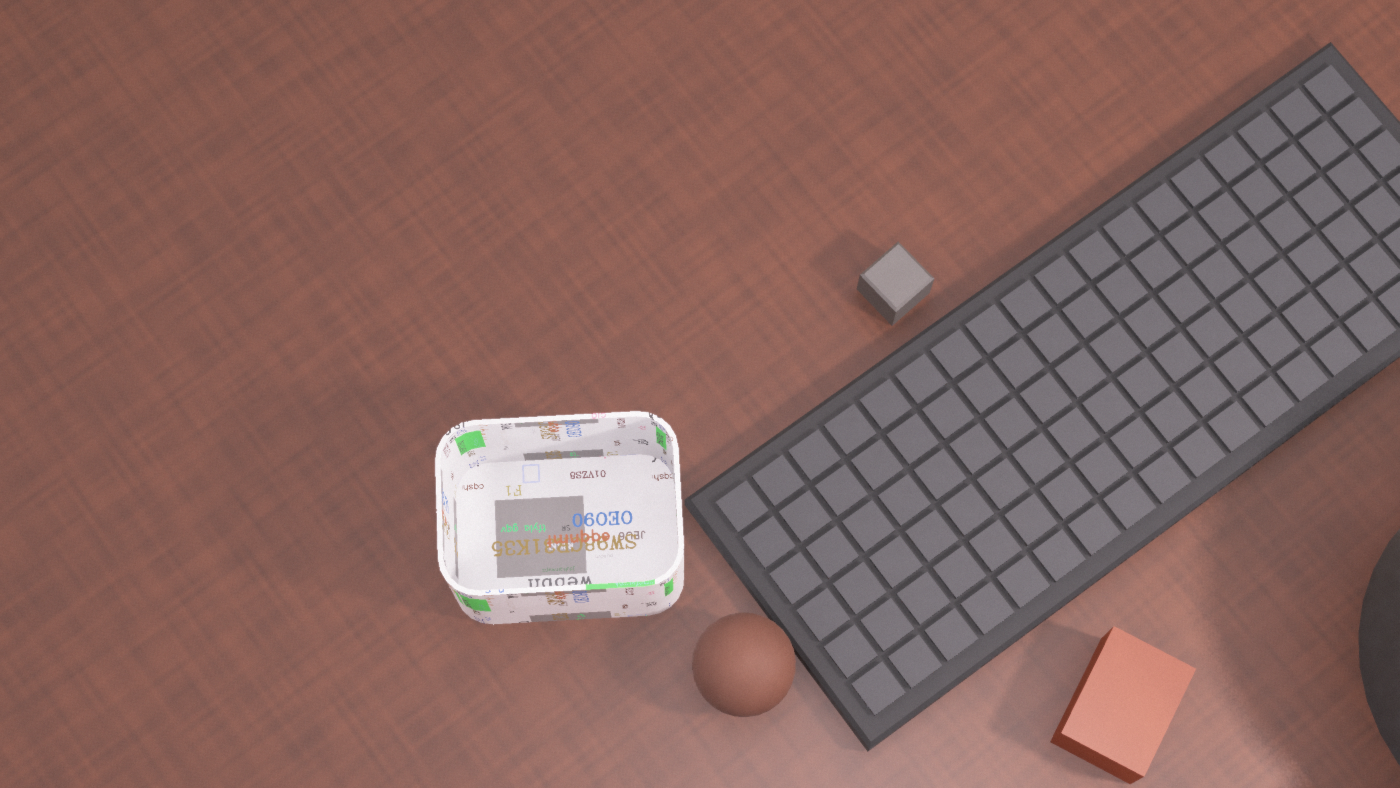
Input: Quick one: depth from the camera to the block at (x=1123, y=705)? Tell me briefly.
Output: 0.94 m.
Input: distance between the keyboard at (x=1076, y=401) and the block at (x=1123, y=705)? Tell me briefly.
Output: Somewhere around 0.13 m.
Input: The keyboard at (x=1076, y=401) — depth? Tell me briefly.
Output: That's 0.99 m.
